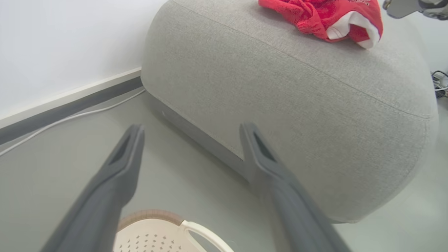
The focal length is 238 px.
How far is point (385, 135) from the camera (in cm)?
32.7
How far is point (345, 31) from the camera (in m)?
0.363
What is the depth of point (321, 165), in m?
0.382
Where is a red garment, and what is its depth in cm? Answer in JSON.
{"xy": [323, 5], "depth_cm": 39.8}
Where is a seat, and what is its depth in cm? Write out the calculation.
Location: (273, 88)
Edge pixels: (160, 8), (429, 153)
Apparent size = sqrt((429 - 160)^2 + (153 - 8)^2) = 306 px
Real size: about 53.8 cm
Depth = focal length * real size / apparent size = 238 * 53.8 / 306 = 41.8 cm
